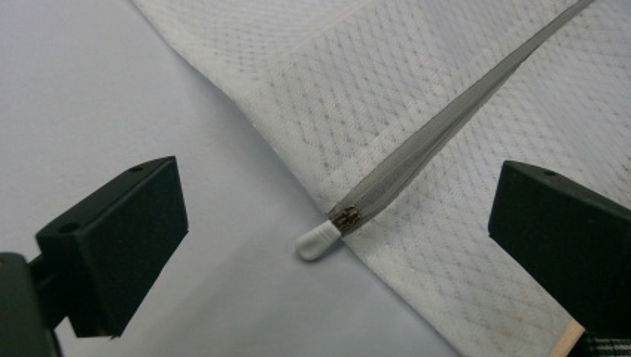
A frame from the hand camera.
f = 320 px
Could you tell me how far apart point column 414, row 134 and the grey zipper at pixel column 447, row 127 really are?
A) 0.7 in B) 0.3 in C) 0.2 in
A)
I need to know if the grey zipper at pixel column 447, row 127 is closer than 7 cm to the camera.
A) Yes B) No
B)
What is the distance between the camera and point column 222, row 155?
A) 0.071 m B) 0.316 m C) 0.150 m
C)
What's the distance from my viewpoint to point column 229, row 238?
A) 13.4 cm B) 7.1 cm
A)
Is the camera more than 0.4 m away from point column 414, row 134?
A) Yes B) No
B)
